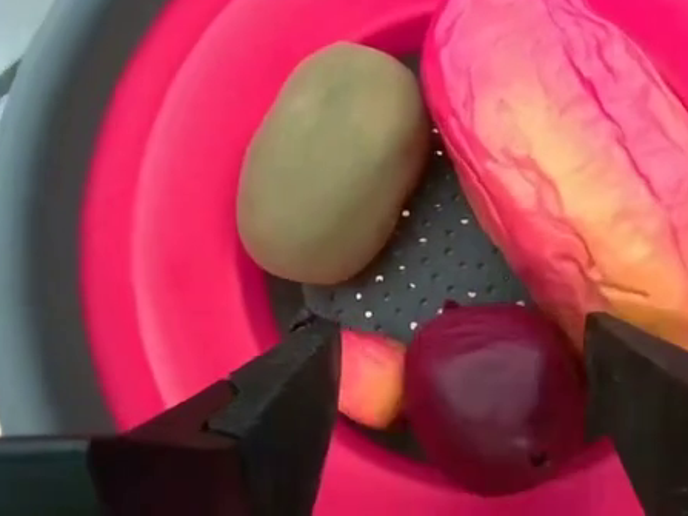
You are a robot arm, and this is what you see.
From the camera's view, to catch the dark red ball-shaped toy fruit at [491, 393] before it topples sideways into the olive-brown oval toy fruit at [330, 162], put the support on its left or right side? Left.
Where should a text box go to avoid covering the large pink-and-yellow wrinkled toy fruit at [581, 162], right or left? Left.
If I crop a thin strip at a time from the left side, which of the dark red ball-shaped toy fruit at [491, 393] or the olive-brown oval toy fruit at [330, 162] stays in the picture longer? The dark red ball-shaped toy fruit.
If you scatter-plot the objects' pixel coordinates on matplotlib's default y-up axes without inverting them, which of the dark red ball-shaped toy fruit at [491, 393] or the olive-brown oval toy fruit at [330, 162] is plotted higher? The dark red ball-shaped toy fruit.
